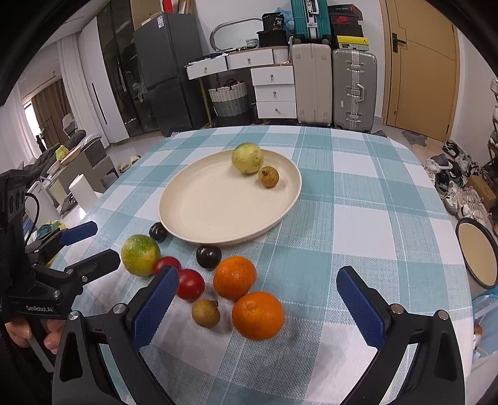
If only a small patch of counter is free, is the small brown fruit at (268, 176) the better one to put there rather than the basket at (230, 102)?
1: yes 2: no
1: yes
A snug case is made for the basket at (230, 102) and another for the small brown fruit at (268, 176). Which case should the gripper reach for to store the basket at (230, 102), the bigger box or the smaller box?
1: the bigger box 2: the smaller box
1: the bigger box
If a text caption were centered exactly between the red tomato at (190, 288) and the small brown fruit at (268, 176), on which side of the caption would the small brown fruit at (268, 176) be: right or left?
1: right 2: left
1: right
